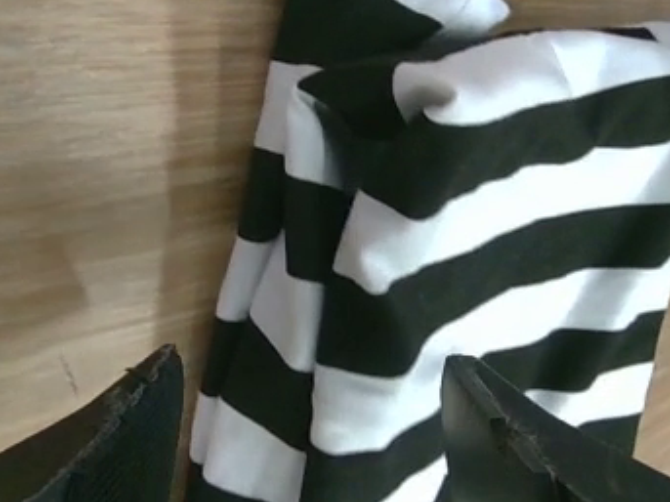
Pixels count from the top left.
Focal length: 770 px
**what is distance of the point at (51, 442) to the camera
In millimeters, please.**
94 mm

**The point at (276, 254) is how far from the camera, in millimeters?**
169 mm

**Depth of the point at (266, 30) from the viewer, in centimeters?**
16.8 cm

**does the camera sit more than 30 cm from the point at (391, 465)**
No

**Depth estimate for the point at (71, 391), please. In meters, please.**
0.163 m

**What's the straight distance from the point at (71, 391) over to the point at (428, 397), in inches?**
3.2 in

